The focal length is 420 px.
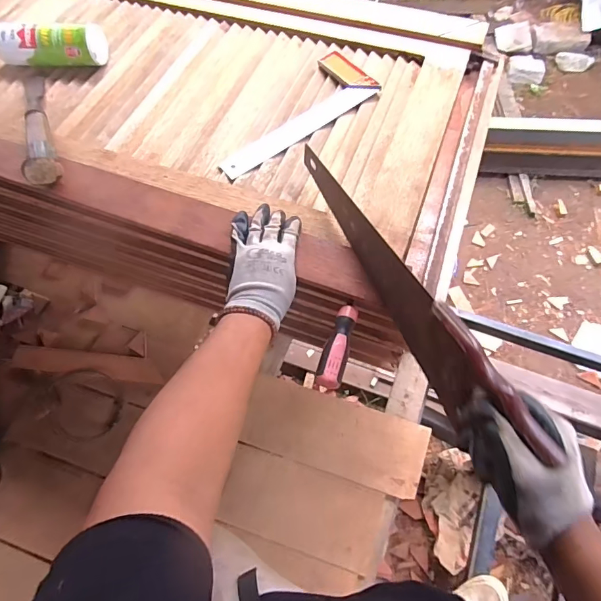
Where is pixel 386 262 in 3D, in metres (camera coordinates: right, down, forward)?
(0.096, -0.043, 0.469)

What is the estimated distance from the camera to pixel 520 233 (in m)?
2.073

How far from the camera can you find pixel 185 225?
565 mm

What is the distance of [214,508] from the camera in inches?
12.48

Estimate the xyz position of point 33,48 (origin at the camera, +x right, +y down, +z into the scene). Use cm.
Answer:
(-46.0, -43.4, 71.0)

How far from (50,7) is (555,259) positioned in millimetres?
2146

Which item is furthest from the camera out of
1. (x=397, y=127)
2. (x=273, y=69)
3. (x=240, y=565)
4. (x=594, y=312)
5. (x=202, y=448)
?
(x=594, y=312)

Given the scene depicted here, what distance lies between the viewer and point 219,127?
26.57 inches

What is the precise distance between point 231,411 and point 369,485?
0.815 meters

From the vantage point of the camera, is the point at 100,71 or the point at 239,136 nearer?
the point at 239,136

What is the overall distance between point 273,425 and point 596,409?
2.814ft

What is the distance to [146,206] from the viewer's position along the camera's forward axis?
1.923 feet

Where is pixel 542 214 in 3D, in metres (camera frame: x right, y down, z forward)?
(1.224, -0.437, 2.100)

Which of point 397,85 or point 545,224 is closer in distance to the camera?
point 397,85

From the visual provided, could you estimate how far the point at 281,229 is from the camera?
0.530 metres

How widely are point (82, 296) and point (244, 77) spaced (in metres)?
0.920

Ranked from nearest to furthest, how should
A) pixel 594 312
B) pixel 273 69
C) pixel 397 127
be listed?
pixel 397 127 → pixel 273 69 → pixel 594 312

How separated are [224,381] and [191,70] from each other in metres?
0.613

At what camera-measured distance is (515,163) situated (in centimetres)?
213.7

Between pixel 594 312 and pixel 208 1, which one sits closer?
pixel 208 1

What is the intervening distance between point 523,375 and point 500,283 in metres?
0.978

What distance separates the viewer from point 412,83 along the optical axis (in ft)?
2.290

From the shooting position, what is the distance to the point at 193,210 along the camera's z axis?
22.80 inches
